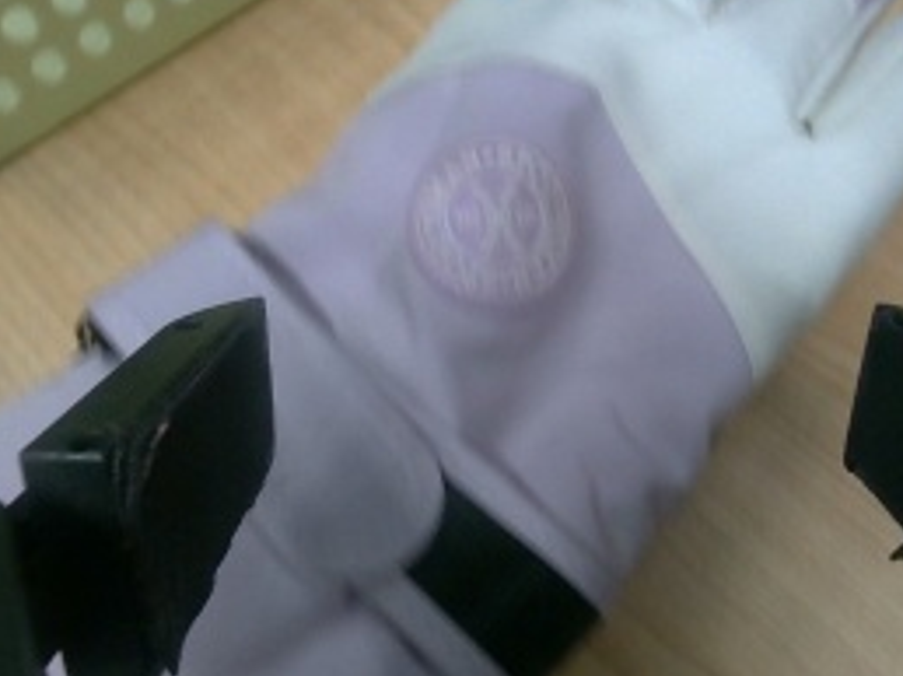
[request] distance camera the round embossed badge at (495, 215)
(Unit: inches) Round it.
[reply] It's 5 inches away.
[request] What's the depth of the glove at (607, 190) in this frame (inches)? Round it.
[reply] Depth: 5 inches.
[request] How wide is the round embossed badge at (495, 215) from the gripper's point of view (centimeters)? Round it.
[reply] Approximately 3 centimeters.
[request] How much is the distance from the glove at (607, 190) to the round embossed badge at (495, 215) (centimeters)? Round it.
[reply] I get 2 centimeters.
